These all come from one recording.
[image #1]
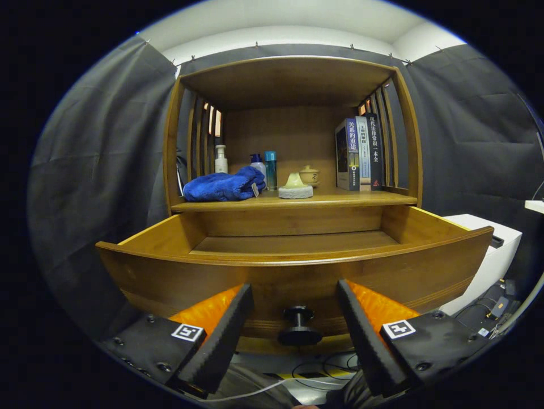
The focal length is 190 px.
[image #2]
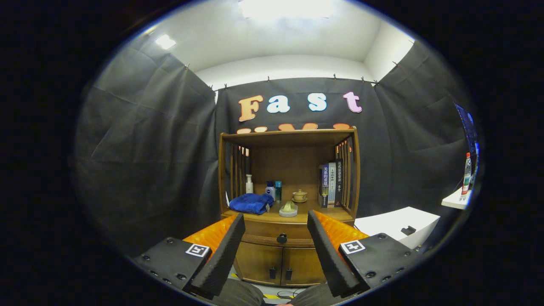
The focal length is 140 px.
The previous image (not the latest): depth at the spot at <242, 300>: 11.8 centimeters
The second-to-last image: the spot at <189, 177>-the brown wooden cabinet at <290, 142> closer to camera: the spot at <189, 177>
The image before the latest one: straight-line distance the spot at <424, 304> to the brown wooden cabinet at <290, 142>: 70.8 centimeters
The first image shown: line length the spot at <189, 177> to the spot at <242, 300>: 45.2 centimeters
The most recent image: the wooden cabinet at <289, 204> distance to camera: 58.3 centimeters
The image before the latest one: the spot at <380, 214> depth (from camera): 45.9 centimeters
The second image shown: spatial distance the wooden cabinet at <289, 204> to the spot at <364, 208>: 109.1 centimeters
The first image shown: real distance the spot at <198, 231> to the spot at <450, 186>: 163.8 centimeters
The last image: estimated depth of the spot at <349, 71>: 157.9 centimeters
